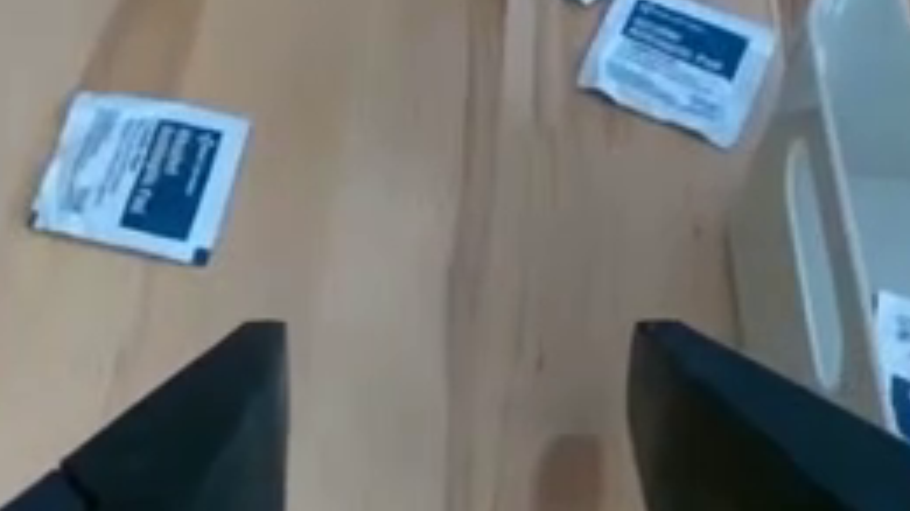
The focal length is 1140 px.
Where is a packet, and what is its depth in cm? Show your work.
Pixel: (141, 173)
Endpoints: (55, 154), (229, 194)
Apparent span = √((229 − 55)² + (194 − 154)²) = 179 px
Physical span ≈ 5.0 cm
Distance = focal length × physical span / apparent span = 1140 × 5.0 / 179 = 31.8 cm
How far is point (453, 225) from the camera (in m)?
0.314
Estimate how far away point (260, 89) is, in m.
0.336
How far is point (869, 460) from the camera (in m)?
0.074
